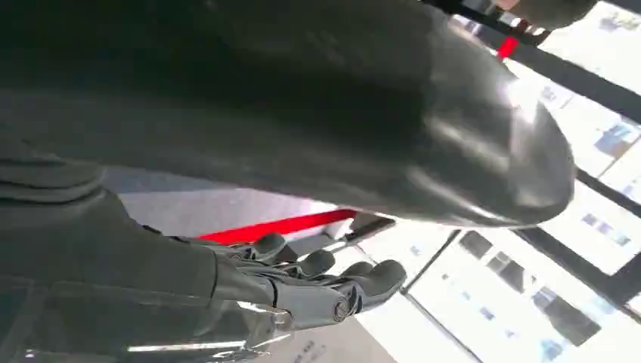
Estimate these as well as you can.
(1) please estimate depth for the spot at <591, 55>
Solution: The spot at <591, 55> sits about 254.0 cm away.
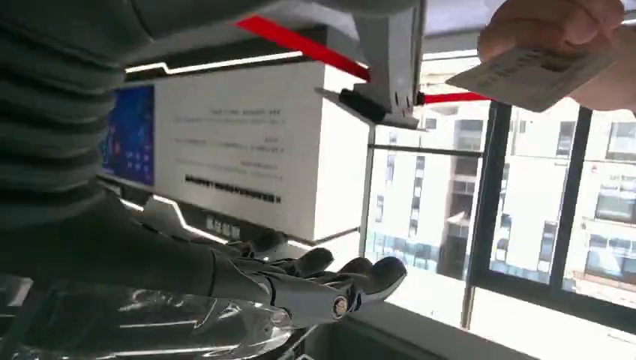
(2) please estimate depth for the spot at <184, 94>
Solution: The spot at <184, 94> sits about 418.2 cm away.
